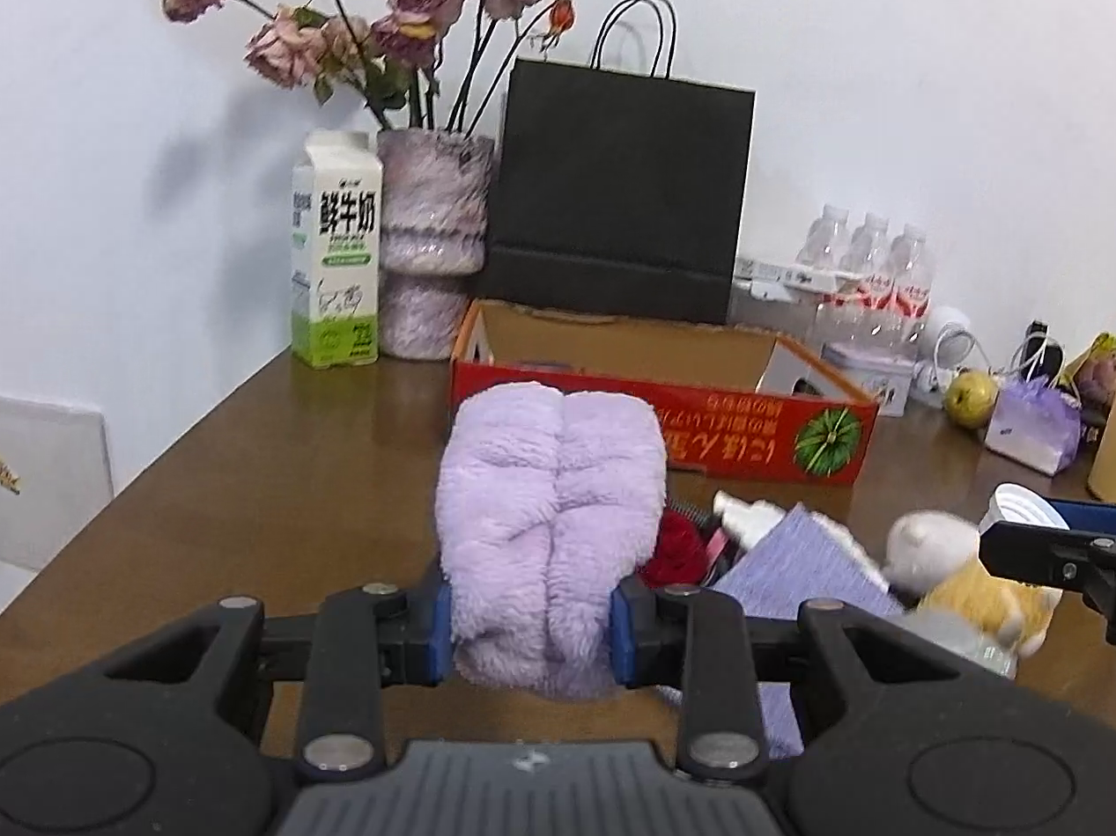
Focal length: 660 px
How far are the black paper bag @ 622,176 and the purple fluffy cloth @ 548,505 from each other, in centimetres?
57 centimetres
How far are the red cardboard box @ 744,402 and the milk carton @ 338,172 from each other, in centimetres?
42 centimetres
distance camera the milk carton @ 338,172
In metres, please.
0.58 metres
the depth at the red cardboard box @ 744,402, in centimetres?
46 centimetres
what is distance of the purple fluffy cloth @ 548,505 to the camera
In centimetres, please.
13 centimetres
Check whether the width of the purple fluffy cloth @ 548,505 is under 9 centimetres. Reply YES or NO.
YES
